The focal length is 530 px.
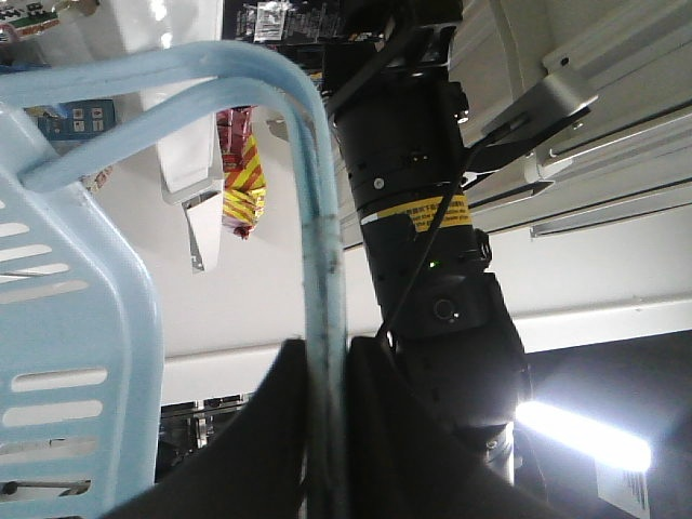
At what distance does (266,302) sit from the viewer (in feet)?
4.308

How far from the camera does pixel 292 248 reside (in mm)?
1326

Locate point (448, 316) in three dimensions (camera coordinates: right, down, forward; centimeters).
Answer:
(5.6, 4.1, 26.8)

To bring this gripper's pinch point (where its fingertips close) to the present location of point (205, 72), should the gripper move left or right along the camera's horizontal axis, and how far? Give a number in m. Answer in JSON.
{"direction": "left", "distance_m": 0.032}

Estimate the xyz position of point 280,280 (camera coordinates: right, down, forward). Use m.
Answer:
(-0.141, 0.112, 1.321)

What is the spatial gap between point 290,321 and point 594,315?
907 millimetres

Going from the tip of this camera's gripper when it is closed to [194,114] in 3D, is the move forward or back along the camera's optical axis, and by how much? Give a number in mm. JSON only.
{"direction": "forward", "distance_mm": 25}

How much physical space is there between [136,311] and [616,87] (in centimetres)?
37.4

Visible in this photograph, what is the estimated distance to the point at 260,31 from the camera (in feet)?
0.943

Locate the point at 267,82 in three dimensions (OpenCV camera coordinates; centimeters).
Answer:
(-1.6, -3.4, 11.9)

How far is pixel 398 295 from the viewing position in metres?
0.273

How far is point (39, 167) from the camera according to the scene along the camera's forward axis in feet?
0.588

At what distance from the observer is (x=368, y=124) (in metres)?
0.283

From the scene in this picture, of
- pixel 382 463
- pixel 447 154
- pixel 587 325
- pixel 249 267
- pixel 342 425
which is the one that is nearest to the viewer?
pixel 382 463

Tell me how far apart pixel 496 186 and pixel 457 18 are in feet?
1.060

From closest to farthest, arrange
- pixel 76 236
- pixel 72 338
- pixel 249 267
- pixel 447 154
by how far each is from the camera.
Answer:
pixel 76 236
pixel 72 338
pixel 447 154
pixel 249 267

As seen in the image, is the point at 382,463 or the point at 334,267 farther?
the point at 334,267

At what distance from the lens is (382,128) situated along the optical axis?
0.279 m

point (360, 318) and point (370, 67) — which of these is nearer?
point (370, 67)

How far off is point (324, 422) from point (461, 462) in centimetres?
3.1

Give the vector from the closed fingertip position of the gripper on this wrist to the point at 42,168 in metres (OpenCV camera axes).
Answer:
(-0.099, -0.053, 0.058)

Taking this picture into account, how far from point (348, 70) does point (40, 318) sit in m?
0.204

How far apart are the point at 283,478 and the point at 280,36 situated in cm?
26.7

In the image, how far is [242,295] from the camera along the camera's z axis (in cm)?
129.7

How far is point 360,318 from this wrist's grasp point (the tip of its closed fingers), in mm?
1257

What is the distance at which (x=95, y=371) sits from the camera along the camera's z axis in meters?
0.248
